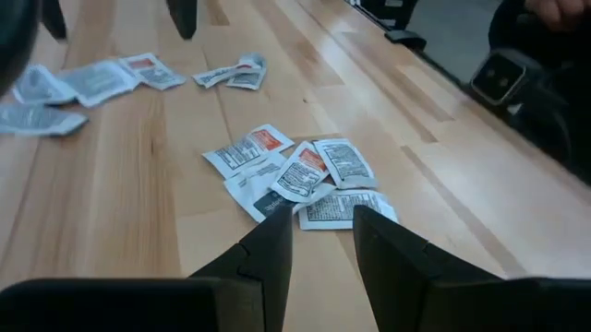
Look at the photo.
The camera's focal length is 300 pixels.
Prompt: How far away is the white packet located at (265,141) from the hand's fingertips, in millimeters? Leave out the unit.
Response: 125

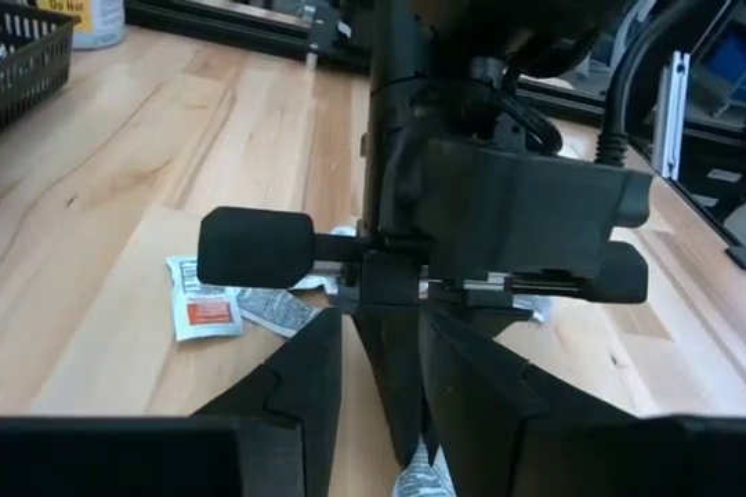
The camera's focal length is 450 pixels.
Prompt: How far away is the basket located at (22,90) from the hand's fingertips, in millimeters? Leave out the unit.
Response: 337

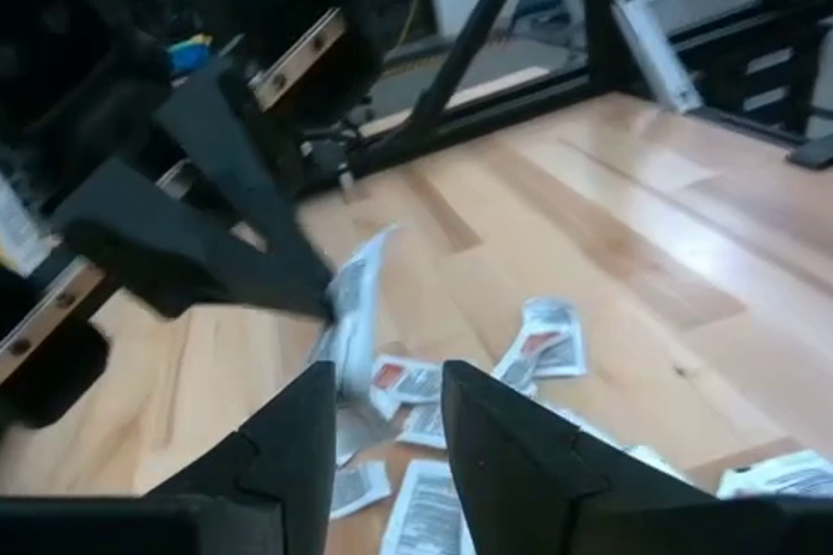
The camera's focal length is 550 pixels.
Prompt: How far away is the white packet located at (419,547) from the hand's fingertips, in millimeters? Leave out the unit.
Response: 154

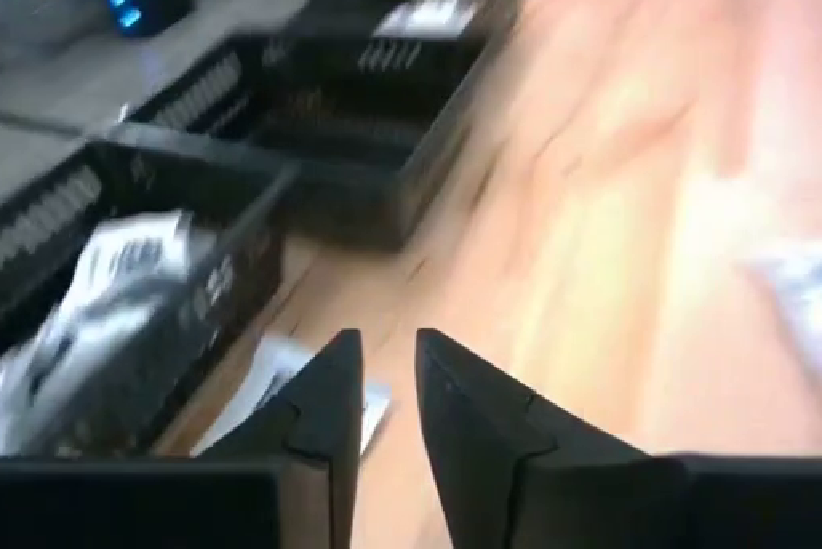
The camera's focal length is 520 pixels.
Prompt: How far away is the white packet located at (282,357) from the hand's fingertips, in millimeters? Leave out the unit.
Response: 95

